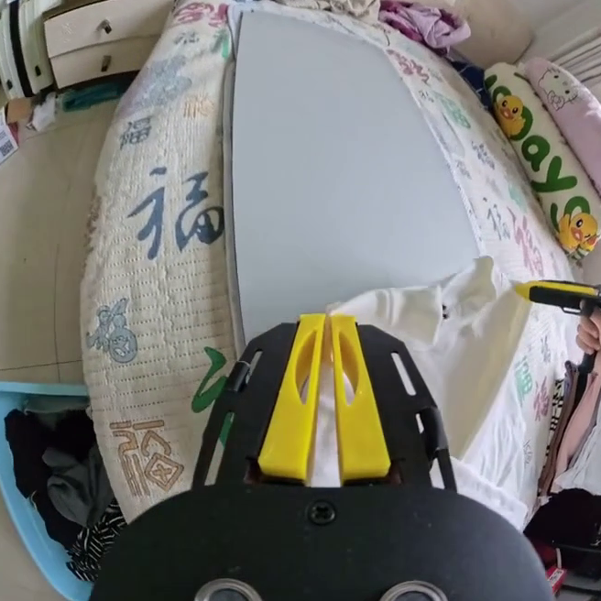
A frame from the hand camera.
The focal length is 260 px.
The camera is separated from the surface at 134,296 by 0.259m.
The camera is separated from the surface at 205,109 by 0.333m.
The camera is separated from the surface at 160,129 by 0.305m.
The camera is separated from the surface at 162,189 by 0.291m.
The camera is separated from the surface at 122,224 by 0.271m.
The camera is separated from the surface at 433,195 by 0.443m.
